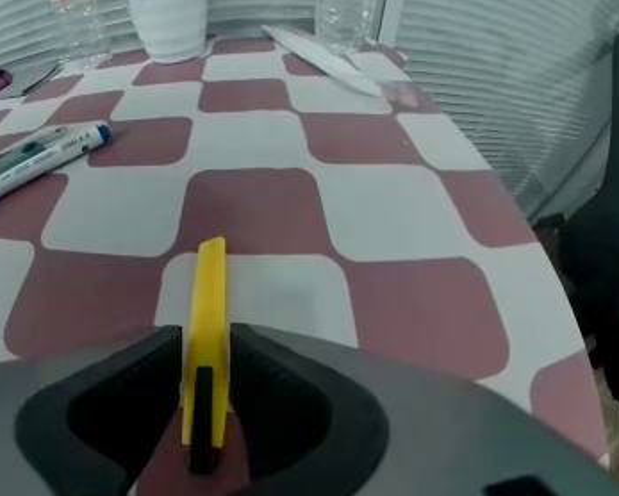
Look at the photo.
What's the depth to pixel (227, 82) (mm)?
About 232mm.
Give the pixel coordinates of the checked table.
(427, 313)
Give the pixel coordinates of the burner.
Not in view.
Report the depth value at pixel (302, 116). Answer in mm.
About 213mm.
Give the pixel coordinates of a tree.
Not in the image.
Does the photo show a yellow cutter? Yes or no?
Yes.
